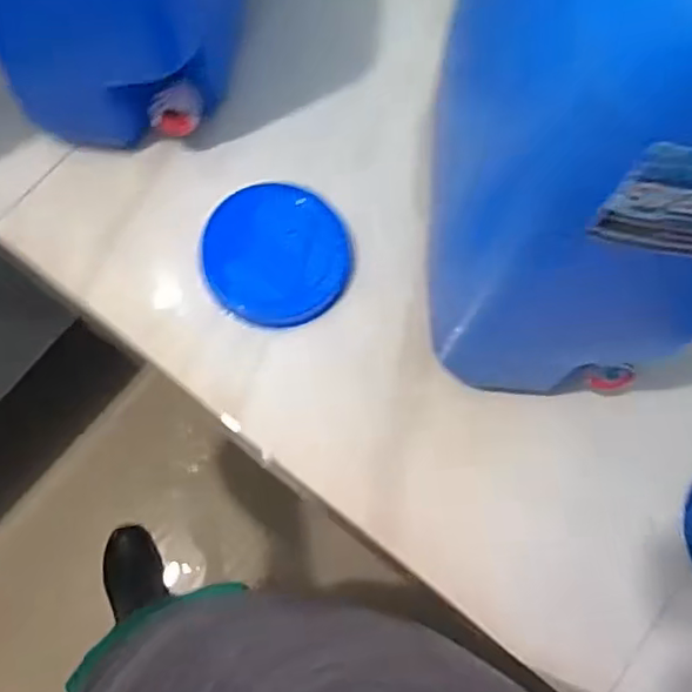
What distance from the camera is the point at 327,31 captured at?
66.5 centimetres

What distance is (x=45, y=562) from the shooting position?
1382 millimetres

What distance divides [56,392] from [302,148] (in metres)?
0.955

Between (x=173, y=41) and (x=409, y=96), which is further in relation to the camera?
(x=409, y=96)

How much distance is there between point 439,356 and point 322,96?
263mm

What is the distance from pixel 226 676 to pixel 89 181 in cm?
41.2

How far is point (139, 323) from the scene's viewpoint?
0.568 m

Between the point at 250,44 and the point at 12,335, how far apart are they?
0.646 m

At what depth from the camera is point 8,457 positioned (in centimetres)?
132.5

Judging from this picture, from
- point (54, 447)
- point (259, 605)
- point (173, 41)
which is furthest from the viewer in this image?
point (54, 447)

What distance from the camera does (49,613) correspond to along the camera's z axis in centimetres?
138.0

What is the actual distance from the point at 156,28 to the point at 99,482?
112.4 centimetres

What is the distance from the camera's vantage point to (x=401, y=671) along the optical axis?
40.1 centimetres

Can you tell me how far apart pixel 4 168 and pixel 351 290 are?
1.010ft

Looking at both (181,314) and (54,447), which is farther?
(54,447)

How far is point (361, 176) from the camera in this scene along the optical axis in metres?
0.613

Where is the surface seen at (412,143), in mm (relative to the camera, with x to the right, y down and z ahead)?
(54, -168, 610)

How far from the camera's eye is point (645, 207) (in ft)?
0.948

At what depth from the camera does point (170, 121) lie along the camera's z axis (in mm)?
577

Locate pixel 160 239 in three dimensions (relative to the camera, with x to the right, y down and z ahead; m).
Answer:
(-0.153, -0.087, 0.586)

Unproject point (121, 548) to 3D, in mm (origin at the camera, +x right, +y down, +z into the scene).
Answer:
(-430, 386, 1341)

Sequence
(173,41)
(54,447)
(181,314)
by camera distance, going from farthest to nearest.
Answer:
(54,447) → (181,314) → (173,41)
